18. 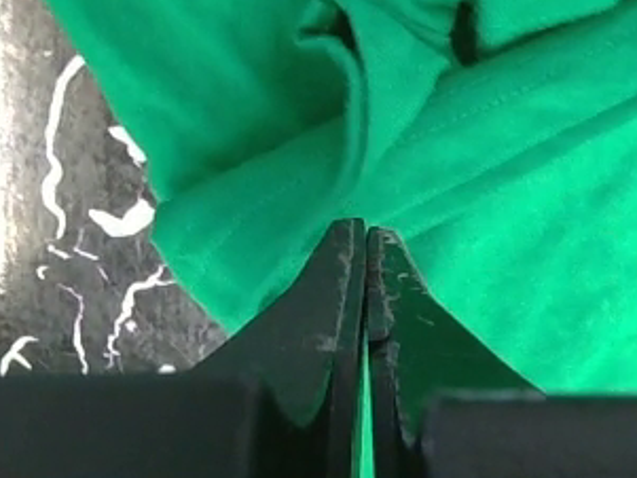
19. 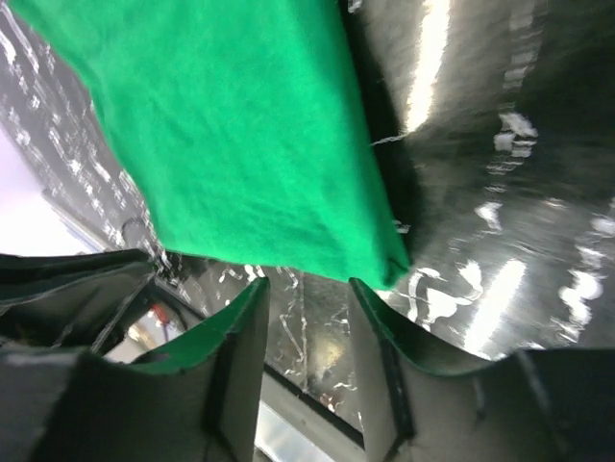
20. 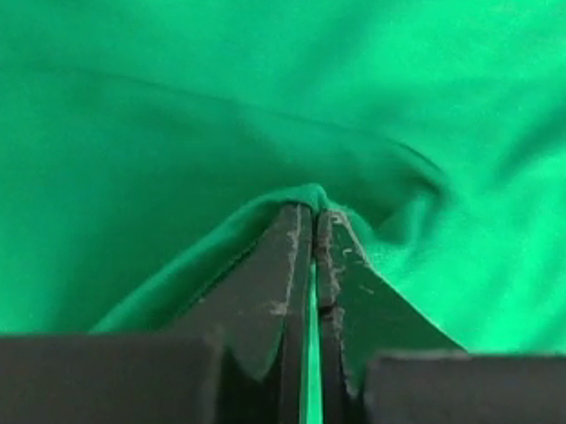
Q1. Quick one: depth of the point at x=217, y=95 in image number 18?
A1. Maybe 18.4 cm.

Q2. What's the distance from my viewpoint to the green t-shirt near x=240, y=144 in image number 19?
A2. About 18.3 cm.

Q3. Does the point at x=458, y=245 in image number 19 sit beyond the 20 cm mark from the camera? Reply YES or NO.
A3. NO.

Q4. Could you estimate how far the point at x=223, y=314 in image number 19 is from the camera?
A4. It's 10.3 cm away.

